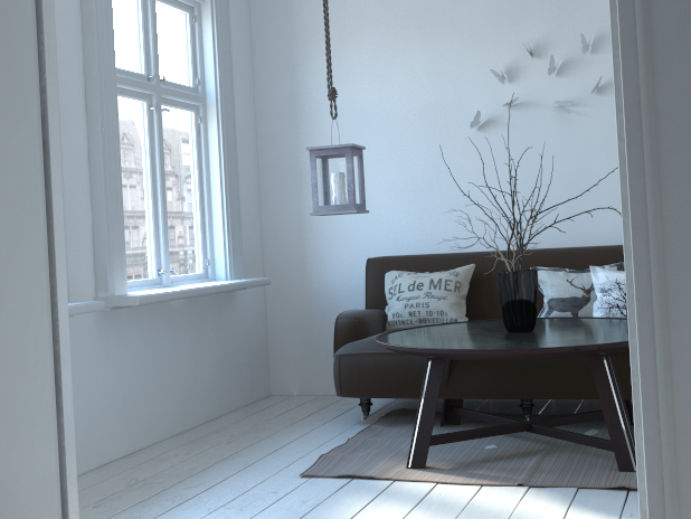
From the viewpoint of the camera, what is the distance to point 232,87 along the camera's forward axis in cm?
573

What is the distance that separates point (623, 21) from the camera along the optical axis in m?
1.58

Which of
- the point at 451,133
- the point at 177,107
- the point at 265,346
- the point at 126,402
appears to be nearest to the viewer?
the point at 126,402

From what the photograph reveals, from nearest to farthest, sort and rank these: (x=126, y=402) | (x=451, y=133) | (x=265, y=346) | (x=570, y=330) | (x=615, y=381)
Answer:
1. (x=615, y=381)
2. (x=570, y=330)
3. (x=126, y=402)
4. (x=451, y=133)
5. (x=265, y=346)

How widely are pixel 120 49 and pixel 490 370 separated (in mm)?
2395

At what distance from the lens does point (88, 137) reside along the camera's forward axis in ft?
14.5

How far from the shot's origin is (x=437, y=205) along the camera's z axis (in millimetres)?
5814

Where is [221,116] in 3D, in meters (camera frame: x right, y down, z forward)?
(-0.70, -0.81, 5.60)

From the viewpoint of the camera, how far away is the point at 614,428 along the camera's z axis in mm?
3881

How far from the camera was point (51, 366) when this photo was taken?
2289mm

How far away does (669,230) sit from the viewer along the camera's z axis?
1.56m

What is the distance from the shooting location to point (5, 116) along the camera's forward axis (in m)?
2.14

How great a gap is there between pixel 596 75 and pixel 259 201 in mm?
2152

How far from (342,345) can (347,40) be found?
6.33 feet

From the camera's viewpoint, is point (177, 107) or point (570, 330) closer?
point (570, 330)

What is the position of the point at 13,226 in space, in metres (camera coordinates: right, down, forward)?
(-0.73, -0.07, 2.15)

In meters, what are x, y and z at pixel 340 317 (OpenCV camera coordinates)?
(-0.03, 0.30, 5.23)

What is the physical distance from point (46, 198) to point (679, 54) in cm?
145

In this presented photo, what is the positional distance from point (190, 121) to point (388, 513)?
2848 mm

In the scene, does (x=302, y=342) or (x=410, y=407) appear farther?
(x=302, y=342)

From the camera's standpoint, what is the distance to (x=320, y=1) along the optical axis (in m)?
6.01

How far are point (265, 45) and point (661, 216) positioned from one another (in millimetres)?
4846

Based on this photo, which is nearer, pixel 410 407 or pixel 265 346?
pixel 410 407
